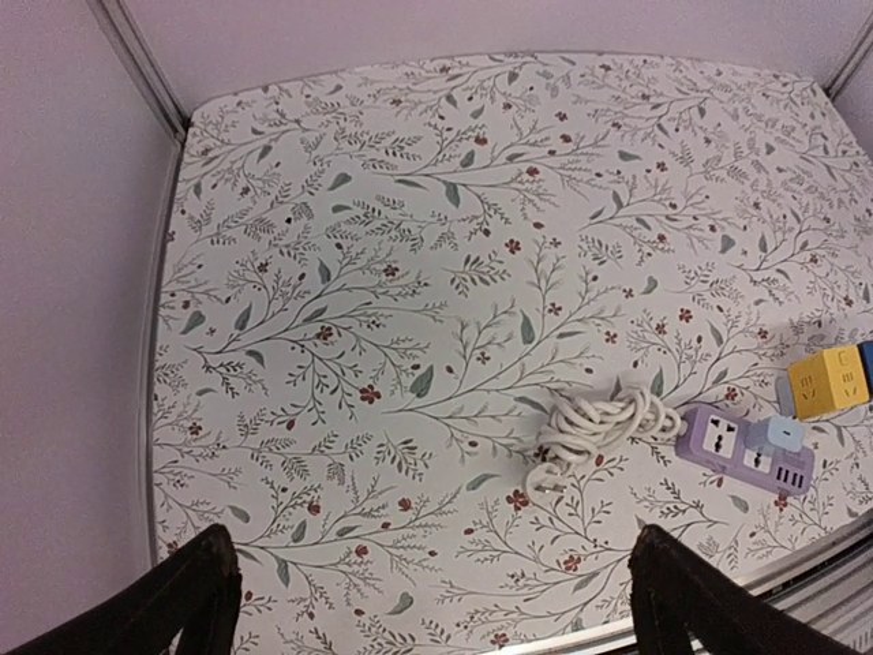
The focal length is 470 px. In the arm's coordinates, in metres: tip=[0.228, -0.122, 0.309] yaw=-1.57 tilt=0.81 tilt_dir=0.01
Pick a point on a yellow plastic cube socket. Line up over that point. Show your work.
Yellow plastic cube socket: pixel (828, 382)
Going straight down, the gripper lands at: (435, 512)
Offset right in the picture ≈ 0.365 m
Offset up in the picture ≈ 0.080 m
Picture right, in the arm's axes = (cos(yaw), sin(yaw)) = (cos(-1.57), sin(-1.57)) = (0.001, -1.000)
Picture up, in the arm's axes = (-sin(yaw), cos(yaw)) = (1.000, 0.001)
Move = offset right × picture right + offset up × picture up = 0.365 × (0.001, -1.000) + 0.080 × (1.000, 0.001) = (0.080, -0.365) m
Target = tip + move = (0.228, -0.122) + (0.080, -0.365) = (0.308, -0.487) m
Distance to move = √(0.080² + (-0.365)²) = 0.374 m
Lined up to begin with (within 0.02 m)? 0.374 ≥ 0.02, so no
